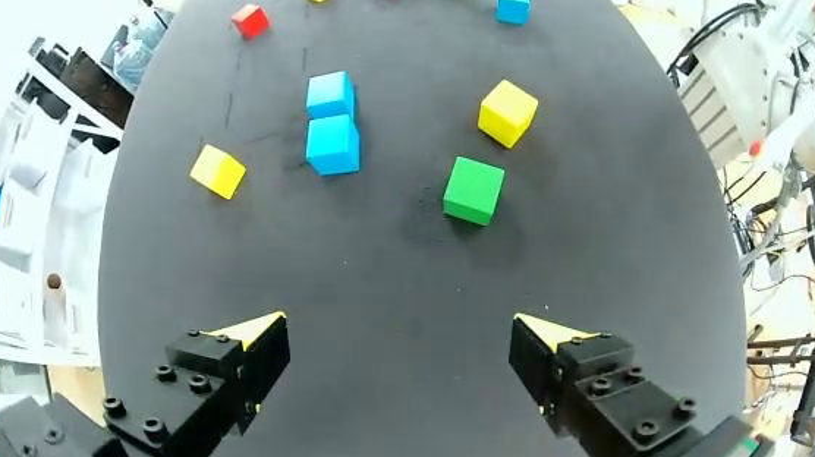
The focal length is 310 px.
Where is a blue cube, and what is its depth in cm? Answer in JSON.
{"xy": [333, 141], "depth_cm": 19.8}
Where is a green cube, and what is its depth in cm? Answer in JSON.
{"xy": [474, 191], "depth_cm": 17.5}
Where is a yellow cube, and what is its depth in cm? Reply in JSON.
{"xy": [506, 112], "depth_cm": 18.8}
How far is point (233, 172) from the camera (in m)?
0.225
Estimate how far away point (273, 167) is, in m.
0.234
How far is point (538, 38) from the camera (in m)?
0.245
